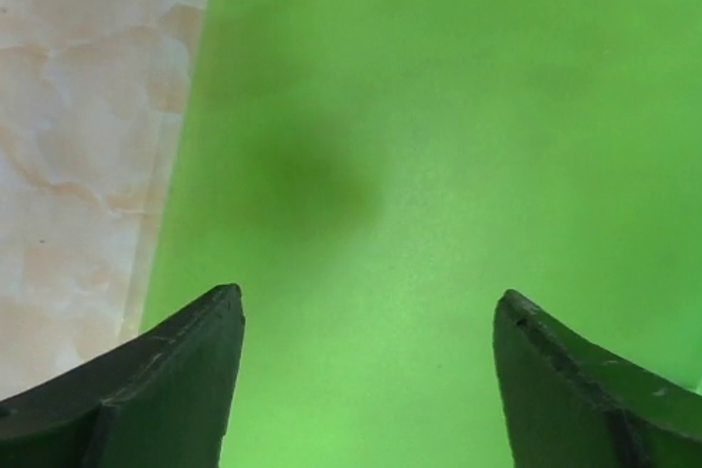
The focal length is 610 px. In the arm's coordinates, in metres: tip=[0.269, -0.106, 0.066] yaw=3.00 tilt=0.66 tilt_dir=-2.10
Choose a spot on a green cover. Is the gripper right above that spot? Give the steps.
Green cover: at (488, 100)
Where the gripper would land: (315, 243)
Error right in the picture ≈ 0.058 m
Error up in the picture ≈ 0.045 m
Picture right, in the arm's axes = (cos(yaw), sin(yaw)) = (cos(3.00), sin(3.00)) = (-0.990, 0.141)
Picture up, in the arm's axes = (-sin(yaw), cos(yaw)) = (-0.141, -0.990)
Move = error right × picture right + error up × picture up = 0.058 × (-0.990, 0.141) + 0.045 × (-0.141, -0.990) = (-0.064, -0.036) m
New position = tip + move = (0.269, -0.106) + (-0.064, -0.036) = (0.205, -0.142) m
Distance to move = √((-0.064)² + (-0.036)²) = 0.073 m
Lined up (within 0.02 m)? 0.073 ≥ 0.02, so no
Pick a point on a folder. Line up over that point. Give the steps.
Folder: at (432, 199)
Where the gripper would land: (315, 243)
Error right in the picture ≈ 0.040 m
Error up in the picture ≈ 0.013 m
Picture right, in the arm's axes = (cos(yaw), sin(yaw)) = (cos(3.00), sin(3.00)) = (-0.990, 0.141)
Picture up, in the arm's axes = (-sin(yaw), cos(yaw)) = (-0.141, -0.990)
Move = error right × picture right + error up × picture up = 0.040 × (-0.990, 0.141) + 0.013 × (-0.141, -0.990) = (-0.041, -0.007) m
New position = tip + move = (0.269, -0.106) + (-0.041, -0.007) = (0.228, -0.113) m
Distance to move = √((-0.041)² + (-0.007)²) = 0.042 m
Lined up to begin with (within 0.02 m)? 0.042 ≥ 0.02, so no
